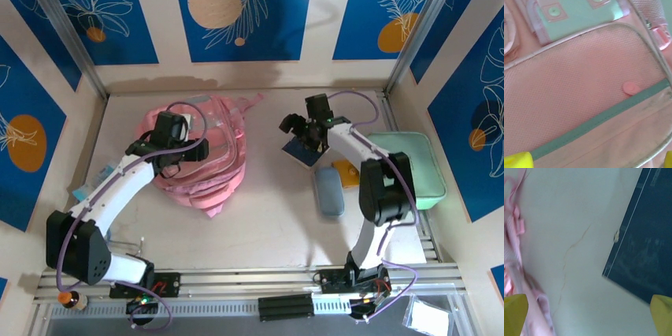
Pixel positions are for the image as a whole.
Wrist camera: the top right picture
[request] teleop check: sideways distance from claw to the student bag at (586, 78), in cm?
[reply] left 1.2 centimeters
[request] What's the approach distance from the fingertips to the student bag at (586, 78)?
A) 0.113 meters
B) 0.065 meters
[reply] A) 0.113 meters
